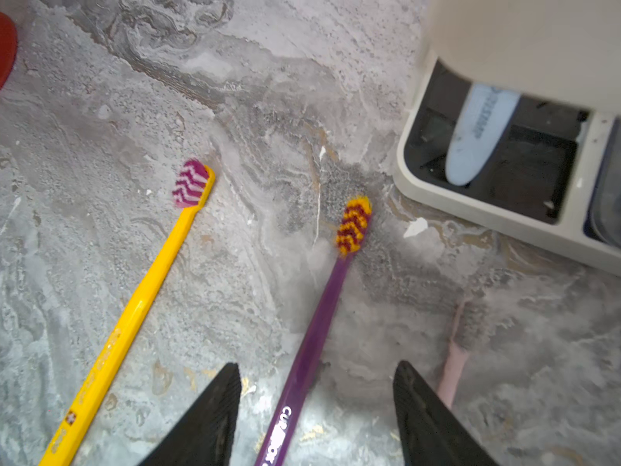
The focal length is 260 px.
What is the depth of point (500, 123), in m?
0.092
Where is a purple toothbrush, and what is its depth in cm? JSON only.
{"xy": [318, 319], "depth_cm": 12.6}
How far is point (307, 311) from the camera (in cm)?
13.3
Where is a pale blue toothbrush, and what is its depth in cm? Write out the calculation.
Location: (479, 133)
Edges: (456, 125), (496, 143)
Size in pixels = sqrt((496 - 456)^2 + (143 - 125)^2) = 44 px
Actual size ≈ 1.6 cm
Depth = focal length * actual size / size in pixels = 260 * 1.6 / 44 = 9.5 cm
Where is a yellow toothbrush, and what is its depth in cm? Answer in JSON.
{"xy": [135, 310], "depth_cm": 14.4}
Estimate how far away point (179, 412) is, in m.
0.139
